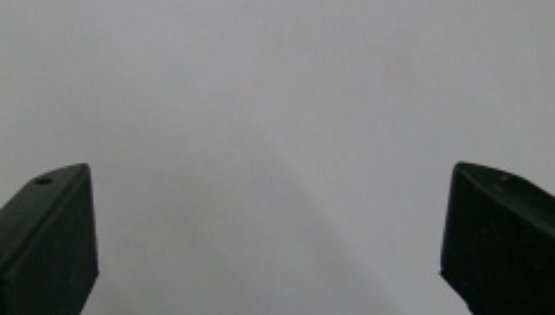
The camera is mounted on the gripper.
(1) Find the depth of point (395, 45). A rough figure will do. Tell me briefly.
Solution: Point (395, 45) sits about 27 centimeters away.
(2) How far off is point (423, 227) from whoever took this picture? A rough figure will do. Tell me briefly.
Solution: Point (423, 227) sits about 23 centimeters away.
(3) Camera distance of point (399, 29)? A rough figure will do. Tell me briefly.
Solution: I'd estimate 27 centimeters.
